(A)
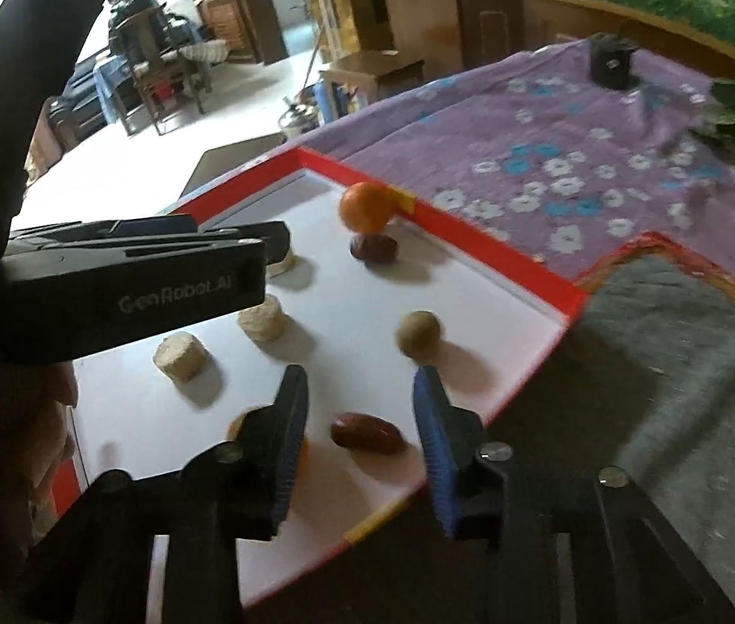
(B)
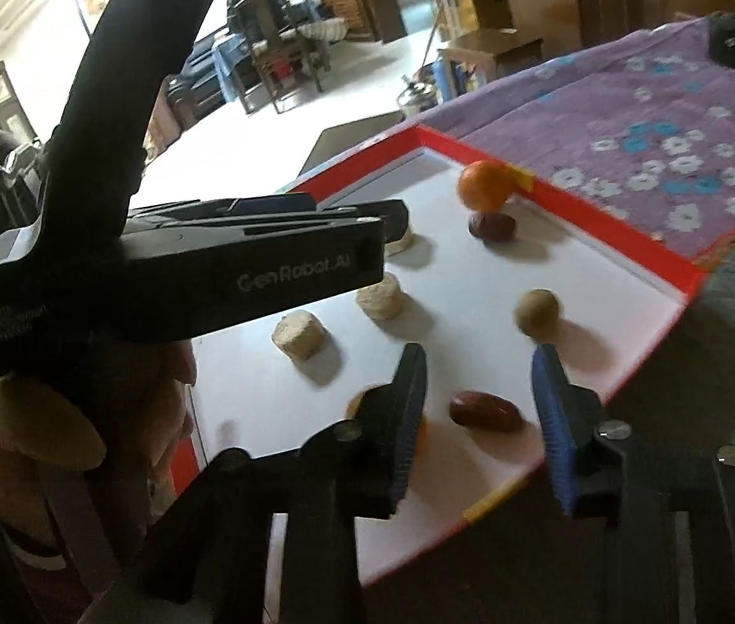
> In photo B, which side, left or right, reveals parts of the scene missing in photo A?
left
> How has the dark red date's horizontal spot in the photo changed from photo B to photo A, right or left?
left
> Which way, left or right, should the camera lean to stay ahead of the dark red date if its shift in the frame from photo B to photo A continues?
left
